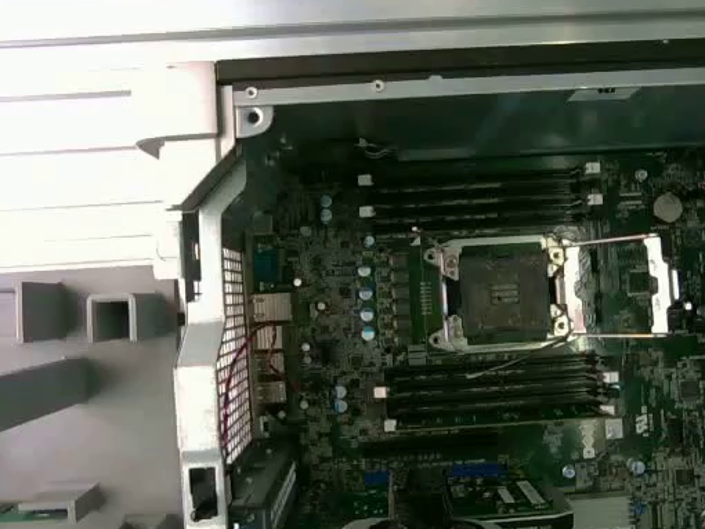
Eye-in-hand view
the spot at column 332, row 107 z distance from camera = 0.227 m
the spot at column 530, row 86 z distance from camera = 0.214 m
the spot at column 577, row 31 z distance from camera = 0.383 m
